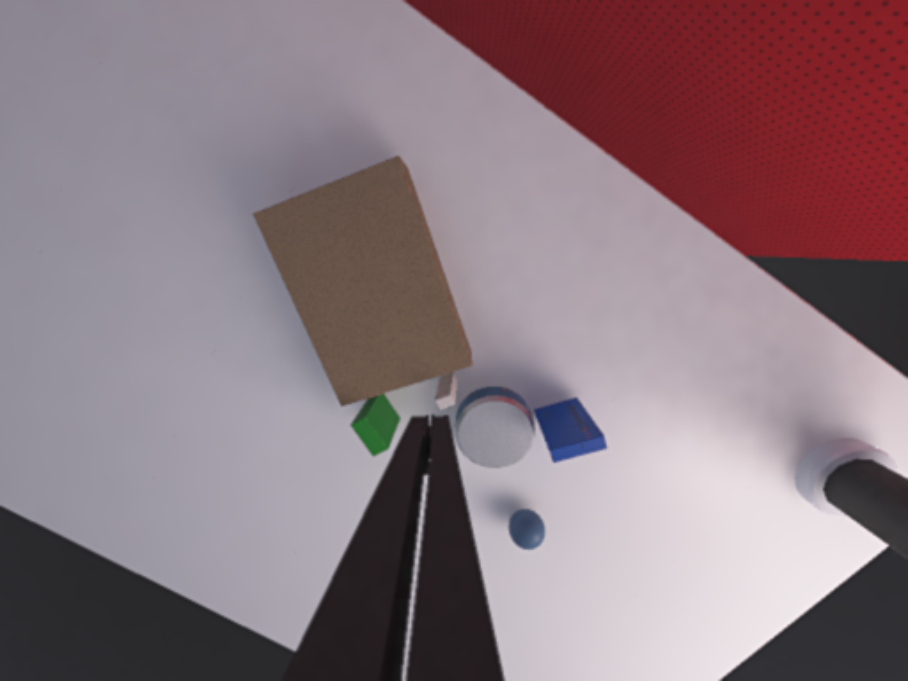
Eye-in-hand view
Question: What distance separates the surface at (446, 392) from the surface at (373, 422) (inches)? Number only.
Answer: 3.0

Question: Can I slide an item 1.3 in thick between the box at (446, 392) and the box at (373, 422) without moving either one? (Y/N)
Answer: Y

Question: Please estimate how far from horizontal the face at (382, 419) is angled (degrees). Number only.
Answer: 90

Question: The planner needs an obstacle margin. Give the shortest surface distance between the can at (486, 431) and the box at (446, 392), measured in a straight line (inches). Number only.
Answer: 0.8

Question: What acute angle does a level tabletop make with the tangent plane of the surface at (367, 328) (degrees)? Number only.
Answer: 0

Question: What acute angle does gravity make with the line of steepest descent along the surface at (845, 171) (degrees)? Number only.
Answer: 0

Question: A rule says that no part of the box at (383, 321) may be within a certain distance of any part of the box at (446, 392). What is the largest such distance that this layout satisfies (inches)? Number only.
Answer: 0.6

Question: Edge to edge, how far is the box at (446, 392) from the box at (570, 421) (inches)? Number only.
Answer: 3.6

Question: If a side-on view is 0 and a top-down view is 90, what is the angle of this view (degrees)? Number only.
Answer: 75

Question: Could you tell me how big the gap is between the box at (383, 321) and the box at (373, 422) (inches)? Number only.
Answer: 0.4

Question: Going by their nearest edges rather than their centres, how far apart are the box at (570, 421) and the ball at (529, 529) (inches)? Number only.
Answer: 4.3

